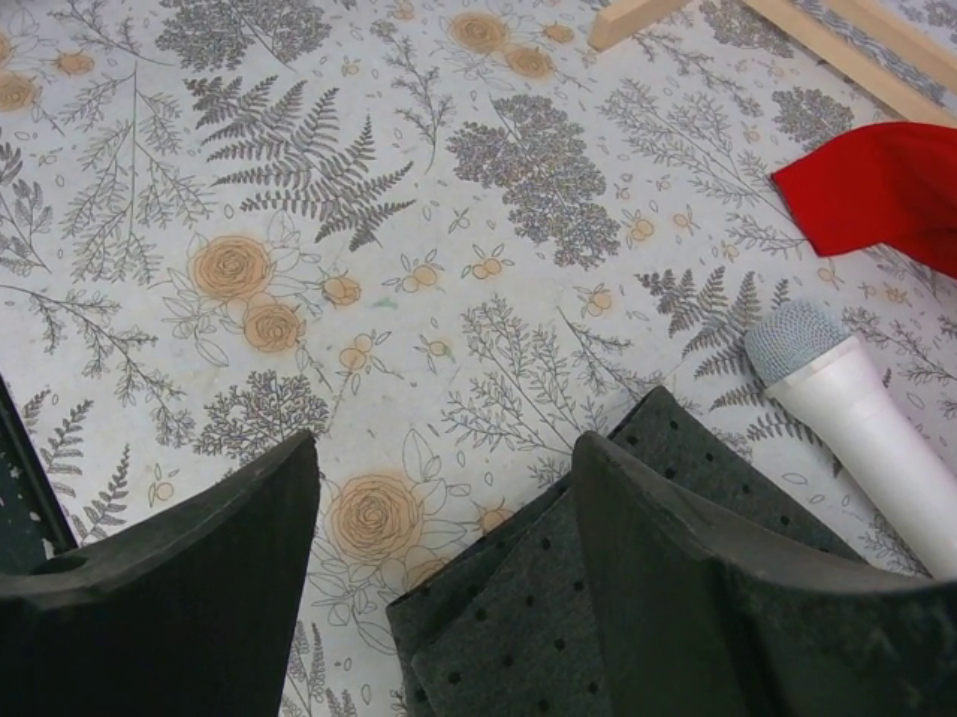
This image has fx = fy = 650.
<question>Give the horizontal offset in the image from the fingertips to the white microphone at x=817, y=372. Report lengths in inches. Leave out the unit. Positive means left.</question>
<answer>-6.6</answer>
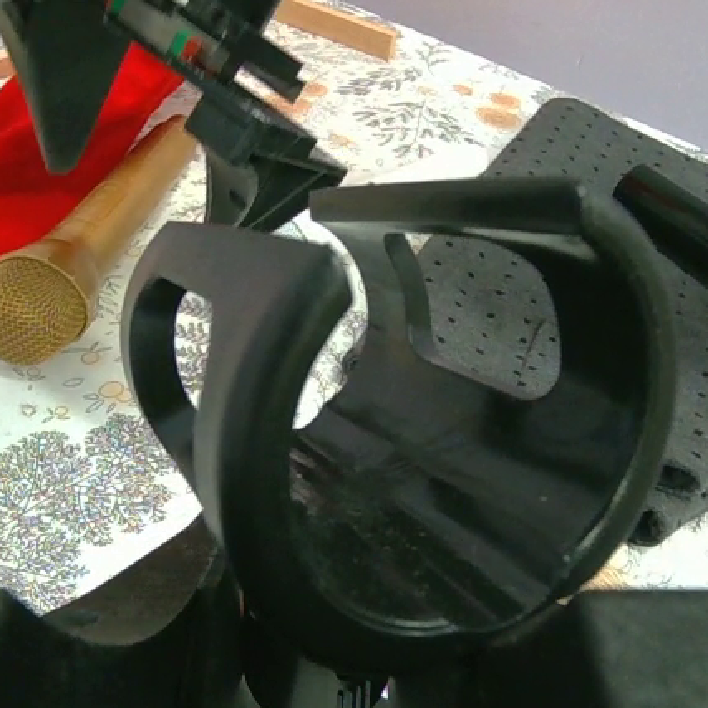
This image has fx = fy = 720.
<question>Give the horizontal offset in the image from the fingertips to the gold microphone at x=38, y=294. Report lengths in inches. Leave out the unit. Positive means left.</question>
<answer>4.9</answer>
